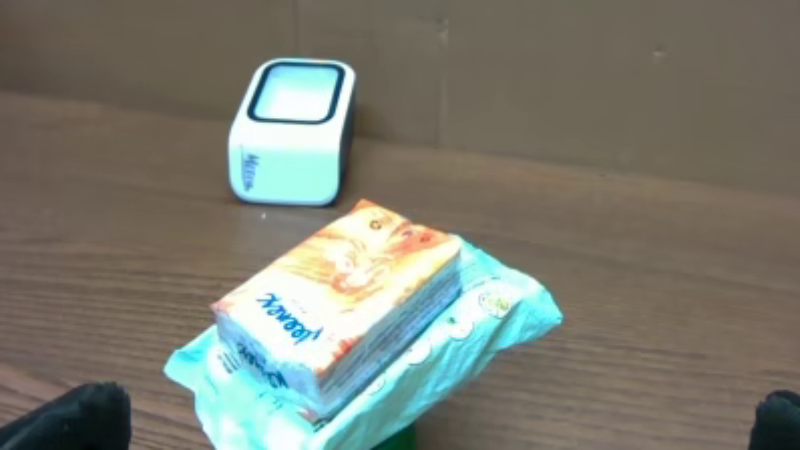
remaining stroke from fingertips to the packet located at [284, 446] (centimetres): 7.2
Own-frame vertical gripper shift toward the packet located at [284, 446]: down
left/right shift for the packet located at [284, 446] (centimetres): 4.7 left
